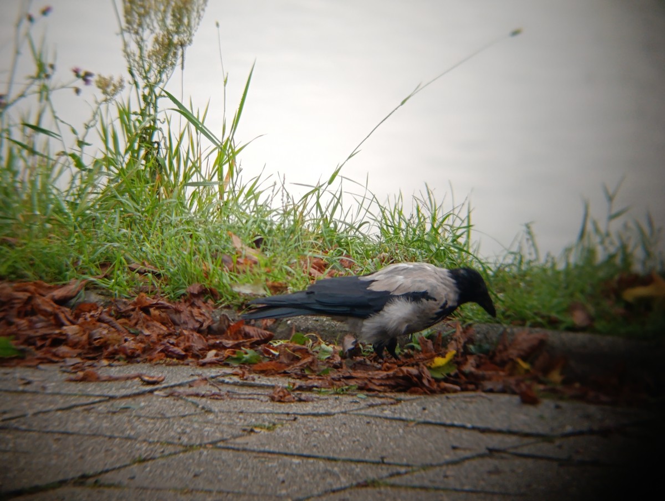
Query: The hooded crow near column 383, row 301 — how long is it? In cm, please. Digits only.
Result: 43
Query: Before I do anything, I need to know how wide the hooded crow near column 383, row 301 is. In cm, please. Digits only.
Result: 14
